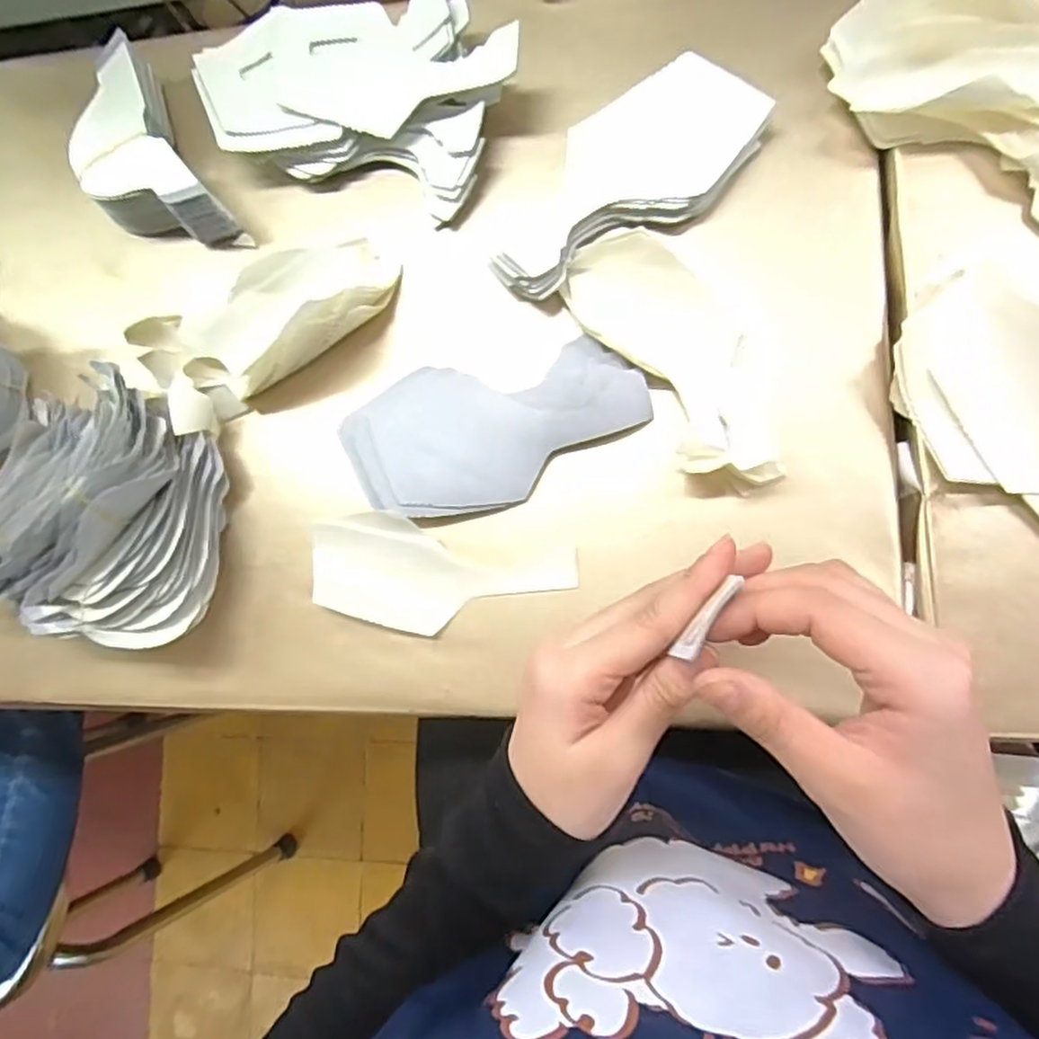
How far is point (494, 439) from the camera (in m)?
0.440
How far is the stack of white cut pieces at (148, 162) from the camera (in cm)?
51.8
